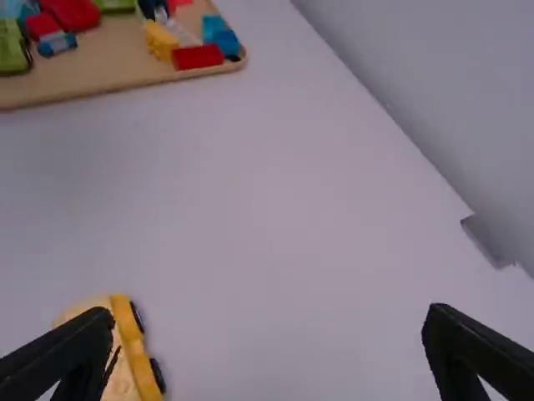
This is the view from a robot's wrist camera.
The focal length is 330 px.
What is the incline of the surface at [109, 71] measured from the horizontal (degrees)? 0 degrees
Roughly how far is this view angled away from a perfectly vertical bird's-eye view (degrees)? 35 degrees
